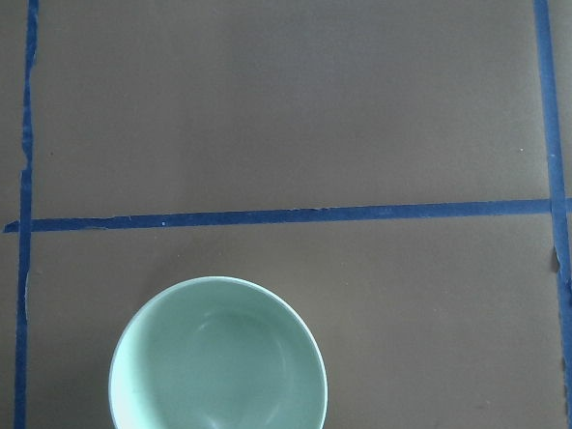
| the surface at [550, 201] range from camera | 32.5 centimeters |
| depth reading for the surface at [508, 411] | 31.4 centimeters |
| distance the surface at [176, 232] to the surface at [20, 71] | 19.1 centimeters |
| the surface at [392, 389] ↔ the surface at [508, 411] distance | 8.1 centimeters |
